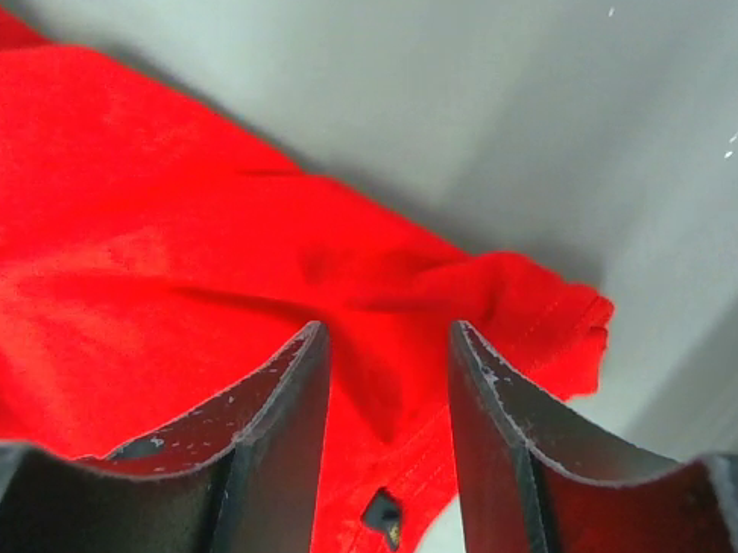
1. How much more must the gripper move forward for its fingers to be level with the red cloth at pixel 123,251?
1.2 inches.
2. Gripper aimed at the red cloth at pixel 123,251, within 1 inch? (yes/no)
No.
